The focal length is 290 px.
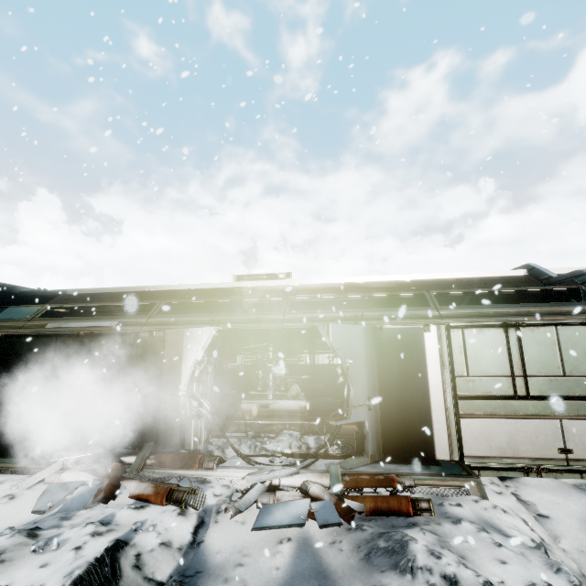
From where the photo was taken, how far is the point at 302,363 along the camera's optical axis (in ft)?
48.2

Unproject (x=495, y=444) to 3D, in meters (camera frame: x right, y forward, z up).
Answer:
(3.91, 5.65, -2.92)

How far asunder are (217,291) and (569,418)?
9167 millimetres

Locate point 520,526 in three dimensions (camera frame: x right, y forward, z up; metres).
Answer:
(3.25, 4.18, -3.32)

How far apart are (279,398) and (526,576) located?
10.7 meters

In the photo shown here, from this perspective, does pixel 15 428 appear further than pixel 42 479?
Yes

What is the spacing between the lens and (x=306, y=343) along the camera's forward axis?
48.4ft

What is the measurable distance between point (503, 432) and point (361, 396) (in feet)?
9.12

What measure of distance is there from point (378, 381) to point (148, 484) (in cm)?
467

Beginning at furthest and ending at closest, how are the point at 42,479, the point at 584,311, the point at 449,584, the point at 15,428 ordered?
the point at 15,428, the point at 584,311, the point at 42,479, the point at 449,584

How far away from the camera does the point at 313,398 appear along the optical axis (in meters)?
12.9

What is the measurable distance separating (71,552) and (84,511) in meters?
1.43

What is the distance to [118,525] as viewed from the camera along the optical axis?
4.06 m

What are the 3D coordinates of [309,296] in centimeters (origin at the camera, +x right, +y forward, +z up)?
(45, 779, -9)

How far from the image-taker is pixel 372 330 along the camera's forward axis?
632cm

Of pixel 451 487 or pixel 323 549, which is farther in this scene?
pixel 451 487

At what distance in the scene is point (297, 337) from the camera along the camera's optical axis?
14195mm

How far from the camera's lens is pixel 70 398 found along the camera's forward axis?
6.93m

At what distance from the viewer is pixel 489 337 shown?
6.00 metres

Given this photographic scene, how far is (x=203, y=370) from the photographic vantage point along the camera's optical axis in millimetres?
6773

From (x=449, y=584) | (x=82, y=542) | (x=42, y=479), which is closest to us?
(x=449, y=584)

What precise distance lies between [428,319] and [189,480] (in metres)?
5.89

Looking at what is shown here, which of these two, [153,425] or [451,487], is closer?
[451,487]
